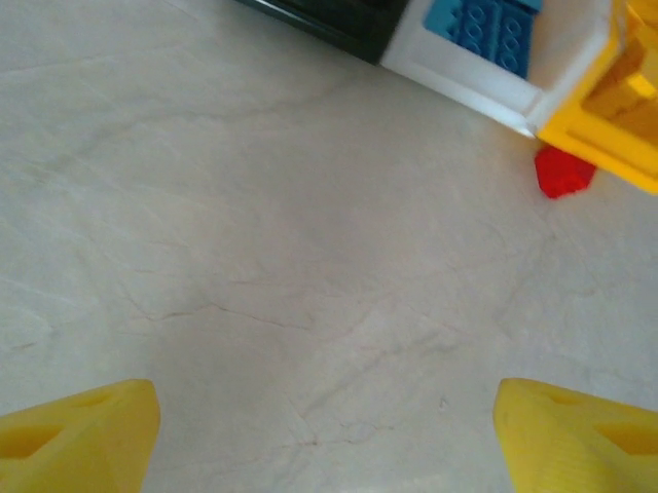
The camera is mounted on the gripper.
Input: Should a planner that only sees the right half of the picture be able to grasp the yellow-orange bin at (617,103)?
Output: Yes
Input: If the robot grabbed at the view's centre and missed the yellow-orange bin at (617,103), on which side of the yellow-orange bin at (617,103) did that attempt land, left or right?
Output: Left
